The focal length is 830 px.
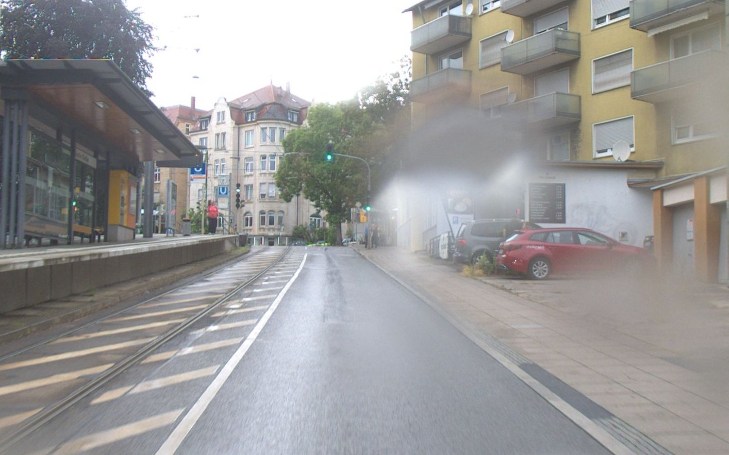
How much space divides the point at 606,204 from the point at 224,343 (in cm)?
2596

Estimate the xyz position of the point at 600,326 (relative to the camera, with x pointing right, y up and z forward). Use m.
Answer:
(3.51, -1.41, 12.32)

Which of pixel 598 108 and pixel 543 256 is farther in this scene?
pixel 598 108

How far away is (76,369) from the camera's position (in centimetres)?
824

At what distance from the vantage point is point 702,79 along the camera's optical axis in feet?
99.0

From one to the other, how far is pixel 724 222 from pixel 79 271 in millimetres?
16805

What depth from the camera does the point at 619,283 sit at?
21.5 meters

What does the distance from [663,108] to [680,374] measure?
27.4 meters

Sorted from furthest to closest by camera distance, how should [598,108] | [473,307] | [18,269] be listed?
[598,108] → [473,307] → [18,269]

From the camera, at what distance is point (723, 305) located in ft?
52.7

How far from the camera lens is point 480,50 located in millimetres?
44078

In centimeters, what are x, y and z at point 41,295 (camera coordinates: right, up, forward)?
(-555, -112, 1439)

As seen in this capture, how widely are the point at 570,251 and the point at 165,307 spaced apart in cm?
1297

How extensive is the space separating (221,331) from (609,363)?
17.2ft

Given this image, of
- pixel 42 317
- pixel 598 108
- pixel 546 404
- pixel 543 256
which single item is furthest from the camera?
pixel 598 108

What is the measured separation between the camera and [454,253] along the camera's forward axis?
3297 cm

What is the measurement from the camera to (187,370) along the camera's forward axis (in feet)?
27.6

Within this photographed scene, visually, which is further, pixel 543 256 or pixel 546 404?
pixel 543 256

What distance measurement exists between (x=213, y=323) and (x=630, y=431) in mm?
7397

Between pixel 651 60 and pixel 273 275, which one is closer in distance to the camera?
pixel 273 275

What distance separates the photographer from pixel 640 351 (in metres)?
9.96

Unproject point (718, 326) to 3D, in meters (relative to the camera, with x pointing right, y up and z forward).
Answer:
(5.10, -1.37, 11.90)

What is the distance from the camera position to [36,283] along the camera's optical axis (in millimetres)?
14125
